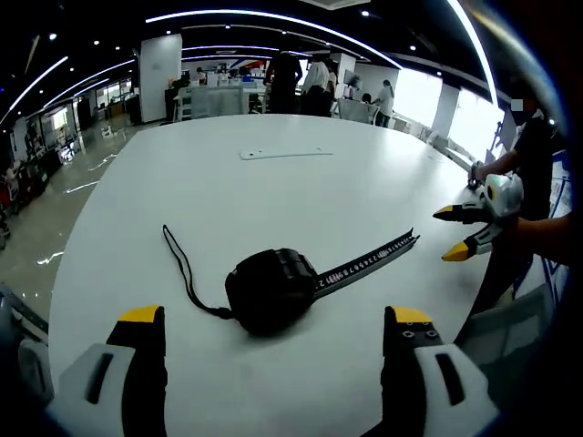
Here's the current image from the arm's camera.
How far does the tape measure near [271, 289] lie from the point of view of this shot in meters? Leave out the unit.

0.154

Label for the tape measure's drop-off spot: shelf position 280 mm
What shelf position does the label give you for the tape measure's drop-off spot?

280 mm

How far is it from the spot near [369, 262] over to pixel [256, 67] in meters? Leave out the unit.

6.566

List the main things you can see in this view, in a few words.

Tape measure, white table, gripper fingers, people, office

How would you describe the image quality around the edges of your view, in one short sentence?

The view is a wide fisheye image with curved distortion and dark corners.

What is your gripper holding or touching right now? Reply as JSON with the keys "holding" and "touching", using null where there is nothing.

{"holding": null, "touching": null}

